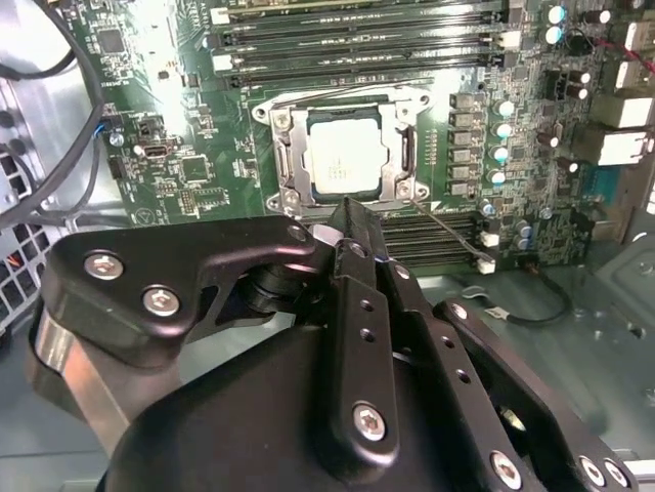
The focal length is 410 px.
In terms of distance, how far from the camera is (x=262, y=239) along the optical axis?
0.333ft

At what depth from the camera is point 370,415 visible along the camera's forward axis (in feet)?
0.211

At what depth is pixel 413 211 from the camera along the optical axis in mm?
266

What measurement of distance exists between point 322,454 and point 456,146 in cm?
22.0

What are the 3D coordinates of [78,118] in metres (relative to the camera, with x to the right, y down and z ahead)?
(-0.154, -0.078, 0.249)

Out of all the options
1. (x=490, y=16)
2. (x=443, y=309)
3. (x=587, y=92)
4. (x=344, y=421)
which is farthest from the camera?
(x=587, y=92)

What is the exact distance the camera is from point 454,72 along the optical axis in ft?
0.742

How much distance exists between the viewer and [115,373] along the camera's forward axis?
0.066m

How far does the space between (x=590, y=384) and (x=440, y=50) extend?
0.188m

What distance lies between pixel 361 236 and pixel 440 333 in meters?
0.051

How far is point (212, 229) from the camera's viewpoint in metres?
0.095

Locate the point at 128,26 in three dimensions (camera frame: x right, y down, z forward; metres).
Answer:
(-0.106, -0.116, 0.214)

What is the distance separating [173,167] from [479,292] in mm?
212

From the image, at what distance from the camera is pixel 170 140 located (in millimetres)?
242

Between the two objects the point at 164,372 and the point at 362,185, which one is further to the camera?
the point at 362,185

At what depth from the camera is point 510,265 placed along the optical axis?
28.5 cm

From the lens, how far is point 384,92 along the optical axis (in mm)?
229

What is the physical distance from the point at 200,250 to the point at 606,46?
246 millimetres

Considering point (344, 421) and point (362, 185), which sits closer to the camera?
point (344, 421)

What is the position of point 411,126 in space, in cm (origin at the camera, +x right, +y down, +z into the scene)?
(5.0, -6.9, 23.7)

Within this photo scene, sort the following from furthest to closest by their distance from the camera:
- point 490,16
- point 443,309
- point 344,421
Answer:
point 490,16 > point 443,309 > point 344,421

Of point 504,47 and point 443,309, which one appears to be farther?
point 504,47

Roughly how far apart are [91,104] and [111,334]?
207 millimetres
